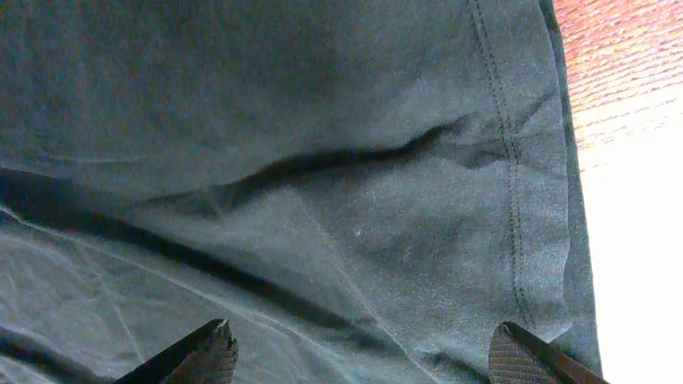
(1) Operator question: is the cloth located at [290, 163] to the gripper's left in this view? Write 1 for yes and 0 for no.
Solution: 1
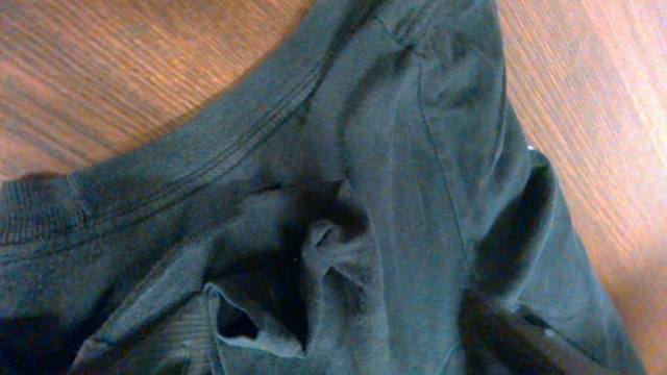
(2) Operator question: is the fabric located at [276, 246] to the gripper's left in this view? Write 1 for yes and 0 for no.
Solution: 1
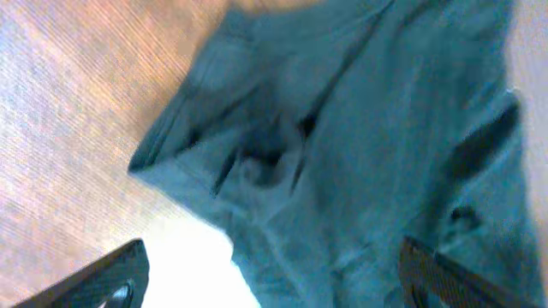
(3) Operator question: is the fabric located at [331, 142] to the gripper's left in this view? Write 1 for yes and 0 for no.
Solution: 0
